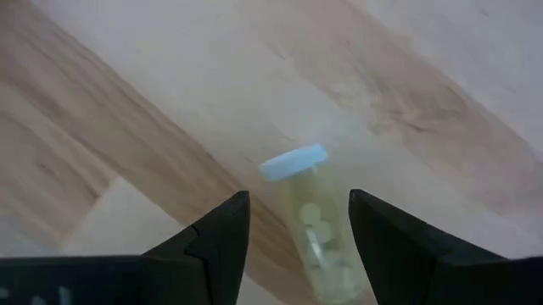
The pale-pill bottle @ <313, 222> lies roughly 23 mm from the fingertips.
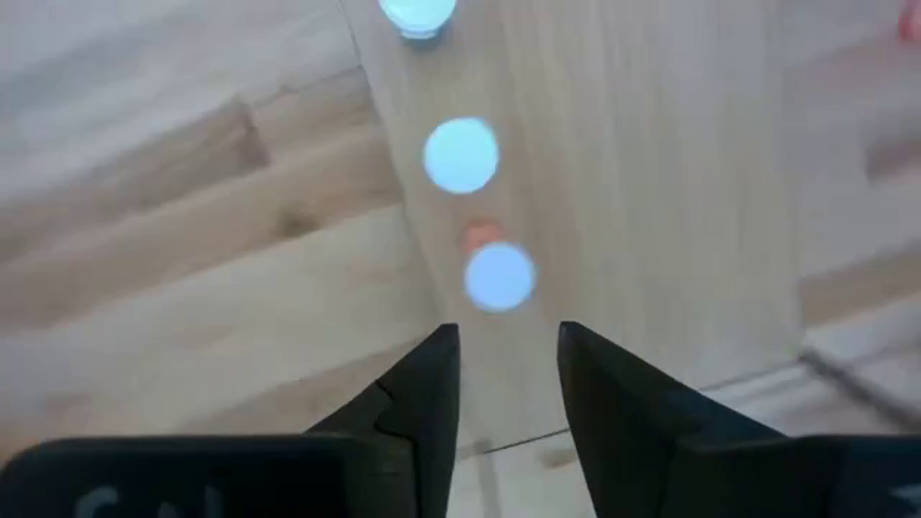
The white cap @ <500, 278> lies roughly 62 mm from the fingertips.
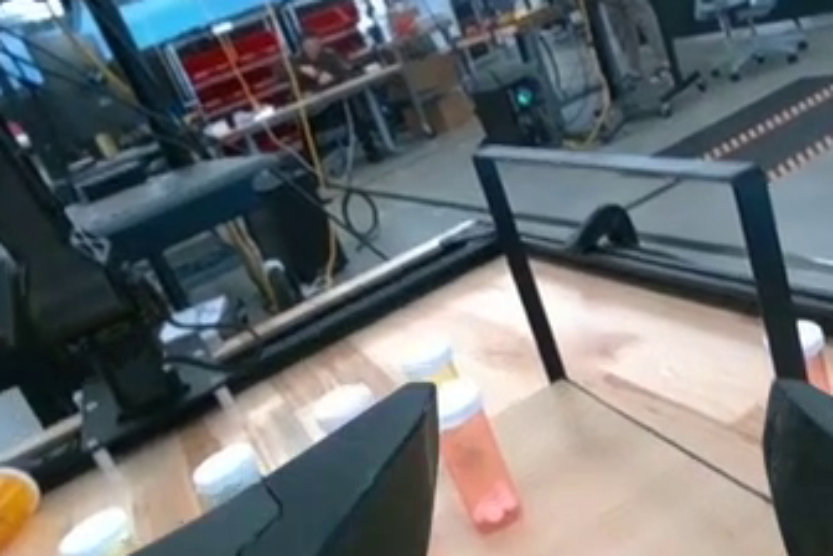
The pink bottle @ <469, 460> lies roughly 251 mm from the fingertips.
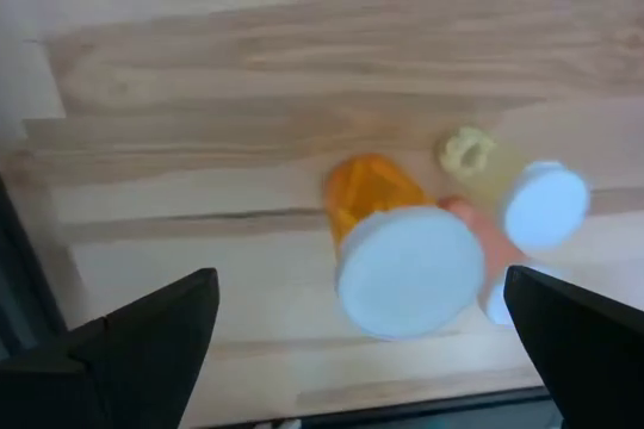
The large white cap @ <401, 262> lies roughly 13 mm from the fingertips.
